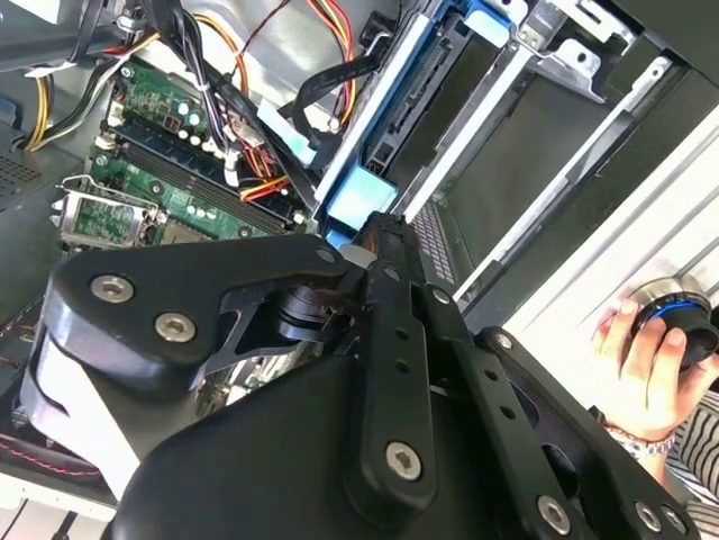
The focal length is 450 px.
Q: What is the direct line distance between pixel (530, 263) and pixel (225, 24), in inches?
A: around 10in
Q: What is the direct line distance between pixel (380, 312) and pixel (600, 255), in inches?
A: around 14in
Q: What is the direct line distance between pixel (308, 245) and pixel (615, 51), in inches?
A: around 5in
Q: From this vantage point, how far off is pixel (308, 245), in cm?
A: around 11cm
